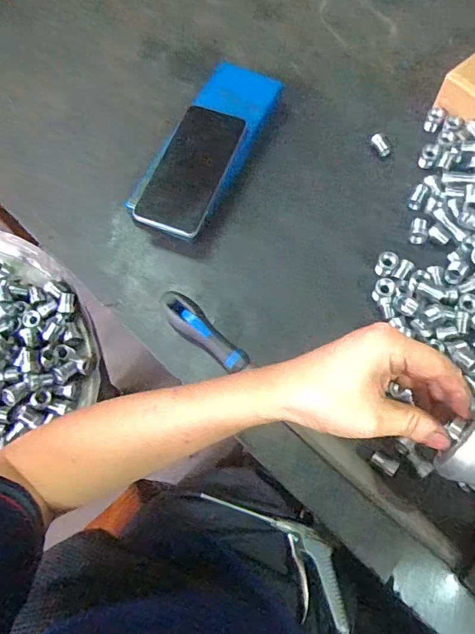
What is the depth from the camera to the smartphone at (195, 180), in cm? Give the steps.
Edge pixels: (222, 113), (160, 231)
Physical size across the line of sight ≈ 15.0 cm
Size in the image = √((222 − 160)² + (231 − 113)²) = 133 px
Focal length ≈ 470 px
Distance from the camera = focal length × physical size / size in the image = 470 × 15.0 / 133 = 53.0 cm
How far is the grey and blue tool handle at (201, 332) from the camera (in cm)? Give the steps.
Edge pixels: (164, 295), (241, 371)
Physical size across the line of sight ≈ 11.1 cm
Size in the image = √((241 − 164)² + (371 − 295)²) = 108 px
Distance from the camera = focal length × physical size / size in the image = 470 × 11.1 / 108 = 48.3 cm
